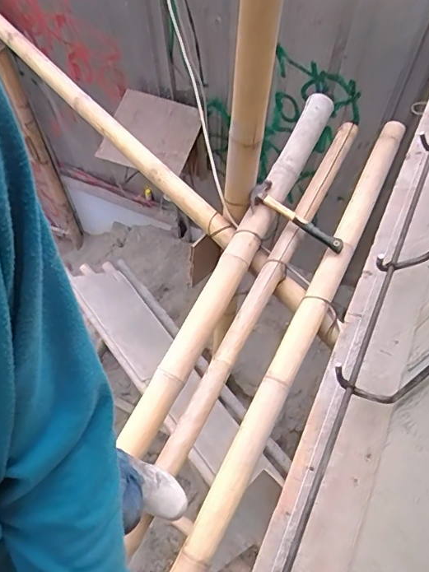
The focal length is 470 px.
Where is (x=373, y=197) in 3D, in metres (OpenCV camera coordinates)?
(0.508, -0.280, 1.507)

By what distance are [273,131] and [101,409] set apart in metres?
1.954

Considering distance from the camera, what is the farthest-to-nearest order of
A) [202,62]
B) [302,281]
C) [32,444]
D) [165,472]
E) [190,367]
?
[202,62] → [302,281] → [190,367] → [165,472] → [32,444]

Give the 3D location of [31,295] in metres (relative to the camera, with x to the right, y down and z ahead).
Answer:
(-0.093, 0.005, 0.239)

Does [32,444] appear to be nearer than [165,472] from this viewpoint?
Yes

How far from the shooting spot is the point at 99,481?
0.345 metres

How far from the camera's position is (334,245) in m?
1.391

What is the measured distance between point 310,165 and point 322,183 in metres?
0.730

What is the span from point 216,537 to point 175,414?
3.112 ft

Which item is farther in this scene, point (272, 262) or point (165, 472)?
point (272, 262)

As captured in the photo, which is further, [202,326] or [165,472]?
[202,326]

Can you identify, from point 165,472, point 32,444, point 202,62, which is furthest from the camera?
point 202,62

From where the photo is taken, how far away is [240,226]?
1485 mm

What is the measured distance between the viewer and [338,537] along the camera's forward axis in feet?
1.580

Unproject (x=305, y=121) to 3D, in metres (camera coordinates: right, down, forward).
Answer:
(0.289, -0.518, 1.501)

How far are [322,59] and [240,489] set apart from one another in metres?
1.508

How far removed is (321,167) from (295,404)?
170.0 centimetres

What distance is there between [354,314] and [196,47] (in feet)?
5.050

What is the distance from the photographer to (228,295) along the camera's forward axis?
53.60 inches

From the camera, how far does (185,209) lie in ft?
5.286

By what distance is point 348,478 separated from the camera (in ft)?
1.690

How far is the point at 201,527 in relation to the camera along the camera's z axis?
107.8 cm

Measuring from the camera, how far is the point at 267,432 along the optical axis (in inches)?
48.41
